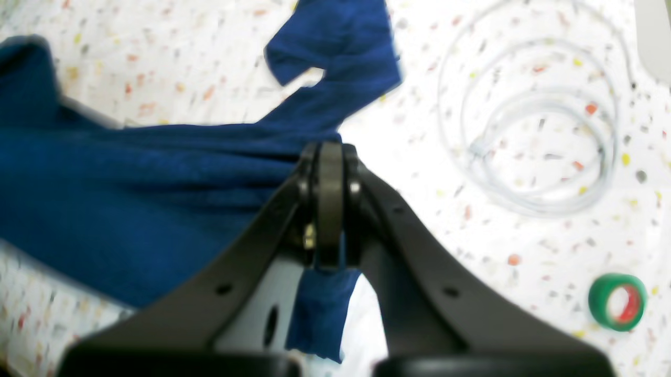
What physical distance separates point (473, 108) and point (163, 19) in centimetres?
36.0

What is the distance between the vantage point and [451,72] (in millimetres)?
303

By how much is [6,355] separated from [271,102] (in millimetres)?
401

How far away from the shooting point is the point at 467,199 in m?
0.291

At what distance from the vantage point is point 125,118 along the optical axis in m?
0.321

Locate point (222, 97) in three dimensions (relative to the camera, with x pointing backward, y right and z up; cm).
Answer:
(-31.6, -12.6, 10.1)

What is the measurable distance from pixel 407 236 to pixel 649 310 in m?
0.362

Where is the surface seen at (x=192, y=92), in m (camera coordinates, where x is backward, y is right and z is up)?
(-0.318, -0.160, 0.107)

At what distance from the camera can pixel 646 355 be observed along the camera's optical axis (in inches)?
10.51

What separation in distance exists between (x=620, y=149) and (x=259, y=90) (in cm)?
37.8

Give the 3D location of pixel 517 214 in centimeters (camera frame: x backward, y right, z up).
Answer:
(-28.7, 18.2, -2.6)

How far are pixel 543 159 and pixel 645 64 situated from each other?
0.483ft

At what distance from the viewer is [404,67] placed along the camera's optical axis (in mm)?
306

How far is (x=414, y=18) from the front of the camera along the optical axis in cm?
31.0

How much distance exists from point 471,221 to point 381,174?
102 mm

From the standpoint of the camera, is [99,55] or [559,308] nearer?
[559,308]

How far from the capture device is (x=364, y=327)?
0.920 feet

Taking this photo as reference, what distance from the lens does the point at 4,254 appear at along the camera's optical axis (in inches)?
12.38

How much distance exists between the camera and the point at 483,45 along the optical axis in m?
0.303

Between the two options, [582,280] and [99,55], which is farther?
[99,55]
